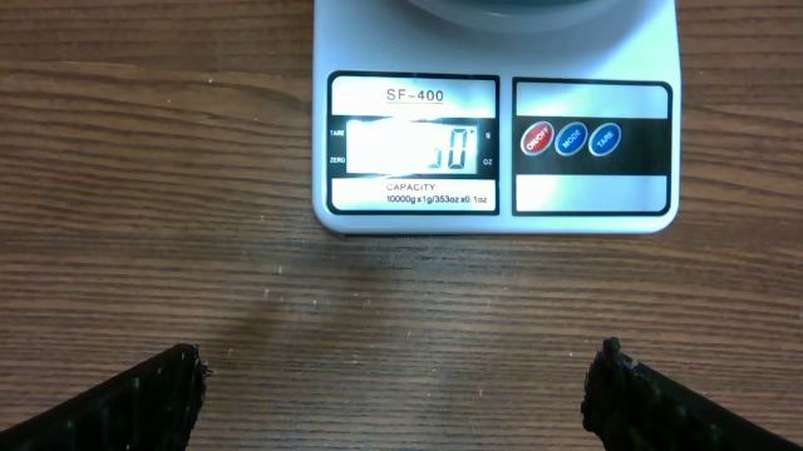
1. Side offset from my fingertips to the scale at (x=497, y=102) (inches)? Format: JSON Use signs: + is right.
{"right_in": 1.5}
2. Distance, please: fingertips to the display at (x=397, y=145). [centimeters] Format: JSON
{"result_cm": 9.2}
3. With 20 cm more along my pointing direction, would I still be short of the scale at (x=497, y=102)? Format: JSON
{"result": false}
